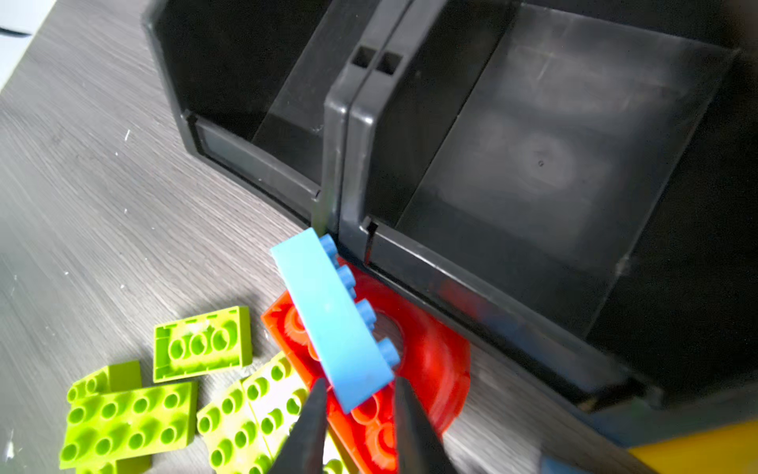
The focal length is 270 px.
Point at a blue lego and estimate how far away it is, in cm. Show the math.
Position in the image: (338, 321)
Edge pixels: (301, 232), (375, 392)
Apparent span = √((375 − 301)² + (392 − 232)²) = 176 px
Real span ≈ 6.2 cm
Distance from the camera = focal length × real span ÷ apparent span = 270 × 6.2 ÷ 176 = 9.5 cm
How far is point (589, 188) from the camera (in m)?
0.13
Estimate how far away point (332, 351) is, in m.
0.09
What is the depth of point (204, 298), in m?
0.18
